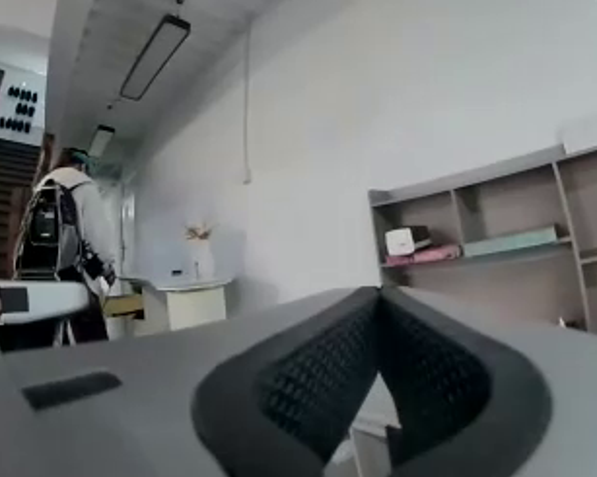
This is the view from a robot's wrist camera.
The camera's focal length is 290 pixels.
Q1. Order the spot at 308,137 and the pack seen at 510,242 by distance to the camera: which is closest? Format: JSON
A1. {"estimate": "pack seen at 510,242"}

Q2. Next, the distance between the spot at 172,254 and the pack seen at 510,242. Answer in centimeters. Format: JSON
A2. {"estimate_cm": 279.7}

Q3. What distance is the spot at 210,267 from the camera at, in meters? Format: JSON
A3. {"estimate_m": 1.821}

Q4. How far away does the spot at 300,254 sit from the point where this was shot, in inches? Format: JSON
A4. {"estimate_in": 59.7}

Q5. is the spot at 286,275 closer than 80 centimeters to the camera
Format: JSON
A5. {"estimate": false}

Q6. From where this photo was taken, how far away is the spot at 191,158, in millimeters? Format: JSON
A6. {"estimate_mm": 2558}

